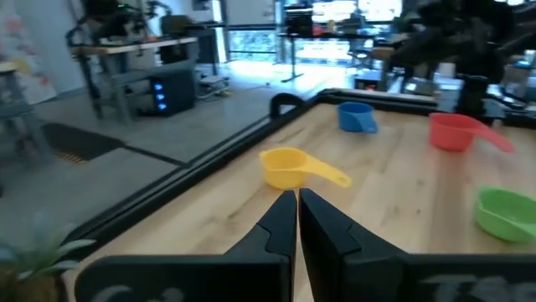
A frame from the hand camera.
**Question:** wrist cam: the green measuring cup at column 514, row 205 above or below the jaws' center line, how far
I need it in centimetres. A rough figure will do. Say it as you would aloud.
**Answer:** twelve centimetres down

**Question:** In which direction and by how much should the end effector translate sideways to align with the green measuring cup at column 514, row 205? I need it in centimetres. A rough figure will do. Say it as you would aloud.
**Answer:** twenty-nine centimetres to the right

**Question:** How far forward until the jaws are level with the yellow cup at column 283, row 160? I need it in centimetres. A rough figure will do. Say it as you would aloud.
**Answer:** thirty-three centimetres

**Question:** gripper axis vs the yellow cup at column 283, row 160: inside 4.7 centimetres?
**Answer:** no

